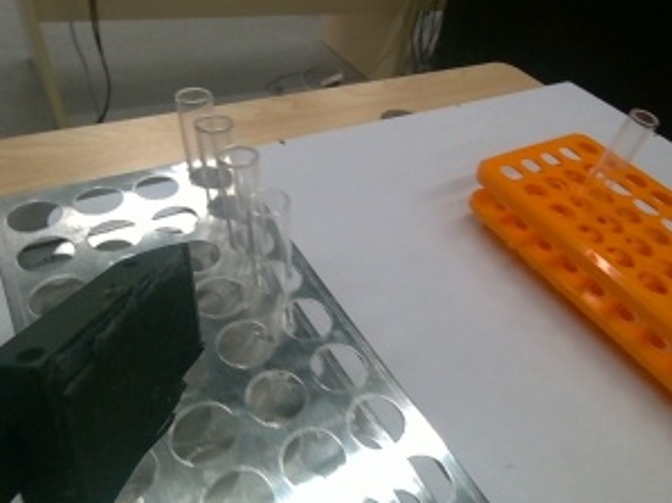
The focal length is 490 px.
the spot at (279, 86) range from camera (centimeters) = 191
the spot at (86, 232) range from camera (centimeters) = 20
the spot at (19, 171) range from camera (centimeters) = 37
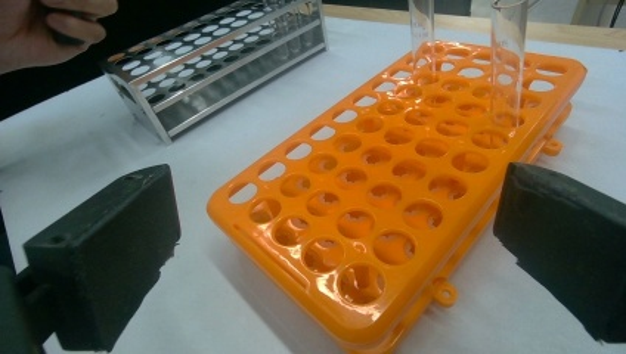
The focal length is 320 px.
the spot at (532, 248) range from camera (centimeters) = 8
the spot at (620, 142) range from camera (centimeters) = 22
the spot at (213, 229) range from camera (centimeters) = 24
